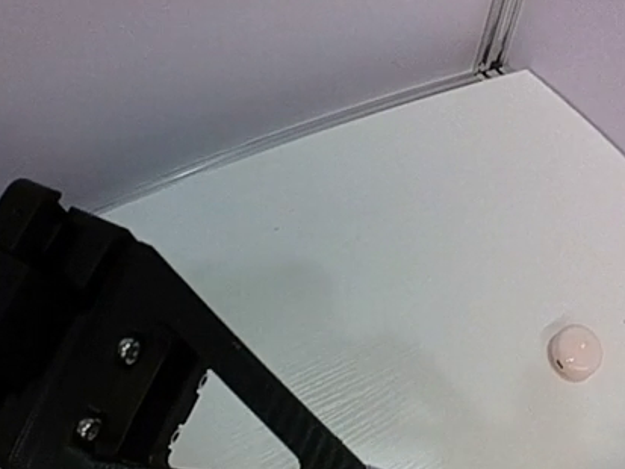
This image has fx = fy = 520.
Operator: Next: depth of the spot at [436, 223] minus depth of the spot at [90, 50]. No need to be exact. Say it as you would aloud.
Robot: Seven centimetres
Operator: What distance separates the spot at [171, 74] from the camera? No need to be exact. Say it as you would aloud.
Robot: Fifty centimetres
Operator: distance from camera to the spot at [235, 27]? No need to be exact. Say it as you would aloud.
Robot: Fifty centimetres
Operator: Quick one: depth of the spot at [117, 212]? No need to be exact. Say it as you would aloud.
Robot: Forty-nine centimetres
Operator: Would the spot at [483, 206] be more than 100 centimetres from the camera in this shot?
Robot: No
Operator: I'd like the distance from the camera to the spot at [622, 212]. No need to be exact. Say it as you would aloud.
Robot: Fifty-three centimetres
